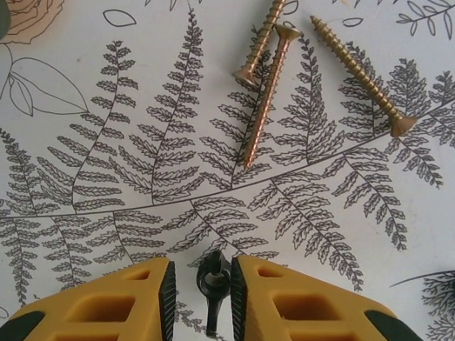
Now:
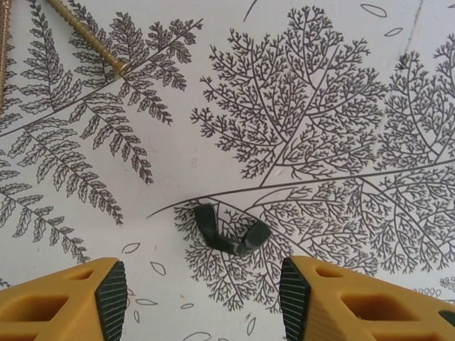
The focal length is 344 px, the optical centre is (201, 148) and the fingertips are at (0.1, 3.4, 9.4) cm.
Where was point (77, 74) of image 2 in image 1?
[342, 125]
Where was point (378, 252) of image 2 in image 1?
out of view
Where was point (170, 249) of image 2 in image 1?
[412, 323]
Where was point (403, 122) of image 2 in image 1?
out of view
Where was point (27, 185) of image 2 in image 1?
[263, 240]
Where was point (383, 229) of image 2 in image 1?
out of view
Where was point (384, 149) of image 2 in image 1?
out of view
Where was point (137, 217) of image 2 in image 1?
[379, 284]
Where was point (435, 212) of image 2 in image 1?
out of view
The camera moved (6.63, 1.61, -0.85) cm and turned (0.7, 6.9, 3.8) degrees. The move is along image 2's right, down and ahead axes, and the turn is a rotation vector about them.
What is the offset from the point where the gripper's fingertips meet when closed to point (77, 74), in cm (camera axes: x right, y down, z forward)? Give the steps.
Same point in image 1: (342, 125)
Lens distortion: small
Without the rotation = (342, 125) rotated by (-0.7, -6.9, -3.8) degrees = (294, 122)
Shift in x = 294 - 77 = 217 px
Pixels from centre = 294 - 201 = 93 px
Depth = (focal length × move right - pixels from centre × move ahead) / shift = (344 × 6.63 - 93 × (-0.85)) / 217 = (2280.72 - (-79.05)) / 217 = 2359.77 / 217 = 10.9 cm
Right of the camera = (x - centre x) × depth / focal length = (77 - 201) × 10.9 / 344 = -3.9 cm
Down from the camera = (y - centre y) × depth / focal length = (74 - 148) × 10.9 / 344 = -2.3 cm
From the fingertips = (right, down, depth) - fingertips = (-3.9, -2.3, 10.9) - (0.1, 3.4, 9.4) = (-4.0, -5.7, 1.5) cm
Between the fingers? no
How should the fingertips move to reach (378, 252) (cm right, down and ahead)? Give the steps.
Same point in image 1: out of view, so can't triangulate
Estimated depth ≈ 12.5 cm
Right of the camera = (x - centre x) × depth / focal length = (378 - 201) × 12.5 / 344 = 6.4 cm
Down from the camera = (y - centre y) × depth / focal length = (252 - 148) × 12.5 / 344 = 3.8 cm
From the fingertips = (right, down, depth) - fingertips = (6.4, 3.8, 12.5) - (0.1, 3.4, 9.4) = (6.3, 0.4, 3.1) cm
Between the fingers? no
